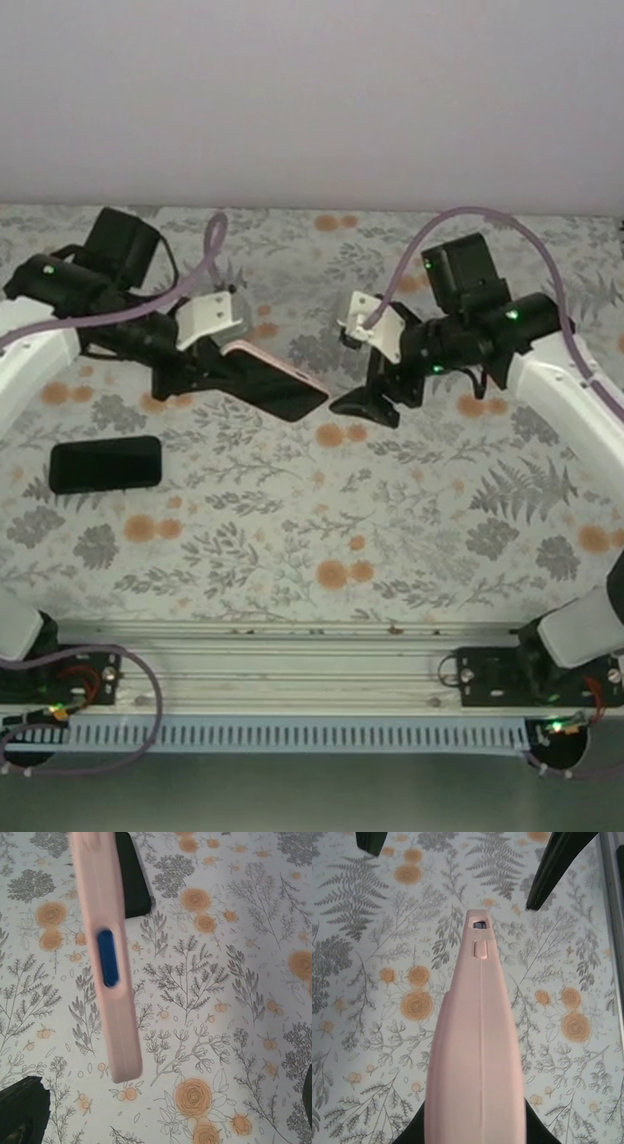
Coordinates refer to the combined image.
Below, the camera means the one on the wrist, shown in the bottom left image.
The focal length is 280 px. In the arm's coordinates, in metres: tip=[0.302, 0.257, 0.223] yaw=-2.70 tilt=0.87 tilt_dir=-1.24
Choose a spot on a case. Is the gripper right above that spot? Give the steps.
Case: pixel (110, 989)
Spot straight below the gripper: (158, 1107)
Error right in the picture ≈ -0.025 m
Error up in the picture ≈ 0.029 m
Picture right, in the arm's axes = (cos(yaw), sin(yaw)) = (cos(-2.70), sin(-2.70)) = (-0.904, -0.427)
Picture up, in the arm's axes = (-sin(yaw), cos(yaw)) = (0.427, -0.904)
Move = error right × picture right + error up × picture up = -0.025 × (-0.904, -0.427) + 0.029 × (0.427, -0.904) = (0.035, -0.016) m
New position = tip + move = (0.302, 0.257) + (0.035, -0.016) = (0.337, 0.241) m
Length of the move = √(0.035² + (-0.016)²) = 0.038 m
Lined up (within 0.02 m)? 0.038 ≥ 0.02, so no
